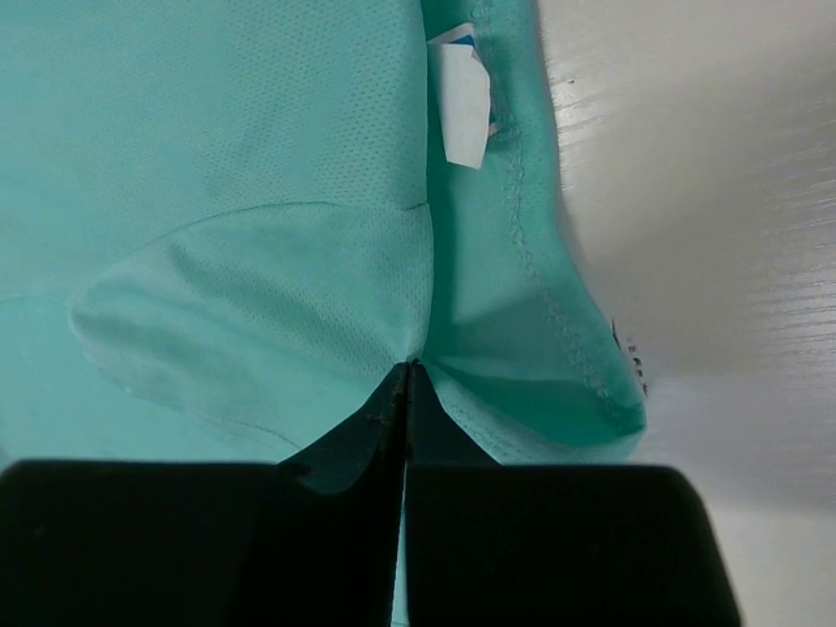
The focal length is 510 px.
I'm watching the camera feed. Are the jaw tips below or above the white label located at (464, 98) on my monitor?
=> below
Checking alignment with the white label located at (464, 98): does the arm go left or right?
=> right
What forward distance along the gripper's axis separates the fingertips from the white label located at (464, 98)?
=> 3.3 cm
